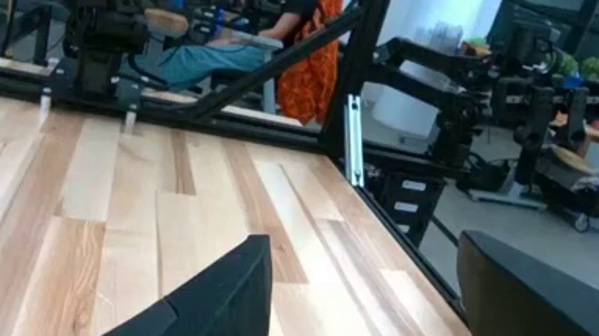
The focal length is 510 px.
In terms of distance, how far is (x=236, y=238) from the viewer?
0.502m

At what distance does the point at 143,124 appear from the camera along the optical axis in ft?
2.411

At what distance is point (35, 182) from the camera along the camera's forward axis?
493 millimetres

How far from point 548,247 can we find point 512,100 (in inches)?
88.44

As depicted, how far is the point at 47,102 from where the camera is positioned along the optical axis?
0.672 metres

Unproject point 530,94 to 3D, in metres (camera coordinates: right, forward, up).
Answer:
(0.421, 0.903, 0.134)

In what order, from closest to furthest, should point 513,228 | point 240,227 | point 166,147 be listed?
point 240,227, point 166,147, point 513,228

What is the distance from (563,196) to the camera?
354.0 cm

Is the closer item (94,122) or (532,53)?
(94,122)

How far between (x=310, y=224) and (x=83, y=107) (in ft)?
1.214

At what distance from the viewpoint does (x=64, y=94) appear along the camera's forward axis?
2.265 ft

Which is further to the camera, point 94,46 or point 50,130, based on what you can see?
point 94,46

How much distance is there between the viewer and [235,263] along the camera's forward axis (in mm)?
88

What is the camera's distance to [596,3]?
426.1 centimetres

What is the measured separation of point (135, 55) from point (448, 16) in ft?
10.258

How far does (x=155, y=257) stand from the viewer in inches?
17.00

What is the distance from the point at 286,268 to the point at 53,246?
0.198m

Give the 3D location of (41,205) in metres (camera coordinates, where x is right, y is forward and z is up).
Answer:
(-0.230, 0.457, -0.033)

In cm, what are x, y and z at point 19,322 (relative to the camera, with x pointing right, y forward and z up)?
(-17.6, 32.3, -9.8)

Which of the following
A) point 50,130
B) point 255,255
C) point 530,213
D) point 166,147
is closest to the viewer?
point 255,255

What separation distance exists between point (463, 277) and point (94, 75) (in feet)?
2.274

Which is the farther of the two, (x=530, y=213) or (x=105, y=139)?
(x=530, y=213)

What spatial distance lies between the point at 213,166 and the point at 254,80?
0.581 feet
